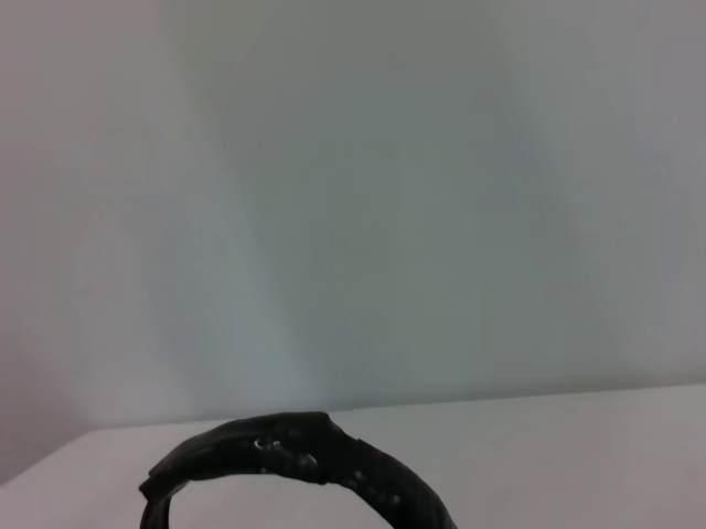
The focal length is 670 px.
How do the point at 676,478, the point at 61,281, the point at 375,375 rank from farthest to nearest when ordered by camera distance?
the point at 61,281 > the point at 375,375 > the point at 676,478

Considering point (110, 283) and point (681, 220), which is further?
point (110, 283)

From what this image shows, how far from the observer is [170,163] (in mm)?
595

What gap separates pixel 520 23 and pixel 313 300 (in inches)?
11.20

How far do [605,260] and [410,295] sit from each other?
5.91 inches

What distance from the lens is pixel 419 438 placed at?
0.505 meters

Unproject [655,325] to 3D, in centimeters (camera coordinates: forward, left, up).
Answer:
(44.0, -19.3, -3.9)

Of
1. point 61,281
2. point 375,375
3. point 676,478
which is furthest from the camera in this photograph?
point 61,281

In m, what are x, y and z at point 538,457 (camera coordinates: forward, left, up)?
(0.424, -0.112, -0.121)

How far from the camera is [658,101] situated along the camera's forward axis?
1.238 ft

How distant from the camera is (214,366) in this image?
0.684 m

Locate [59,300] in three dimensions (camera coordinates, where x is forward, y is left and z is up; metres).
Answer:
(0.775, 0.347, -0.039)

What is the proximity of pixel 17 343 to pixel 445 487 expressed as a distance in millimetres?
662

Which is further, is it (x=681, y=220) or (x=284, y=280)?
(x=284, y=280)

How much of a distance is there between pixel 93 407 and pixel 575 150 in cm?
67.6

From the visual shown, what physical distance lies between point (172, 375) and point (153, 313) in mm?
75

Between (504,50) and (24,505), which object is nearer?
(504,50)

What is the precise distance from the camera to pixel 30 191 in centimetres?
71.5

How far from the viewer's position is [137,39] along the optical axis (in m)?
0.553

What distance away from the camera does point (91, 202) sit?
0.674 metres

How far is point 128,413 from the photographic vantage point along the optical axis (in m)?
0.803

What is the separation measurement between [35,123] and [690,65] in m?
0.582

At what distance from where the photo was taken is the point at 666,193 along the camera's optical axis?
1.314ft
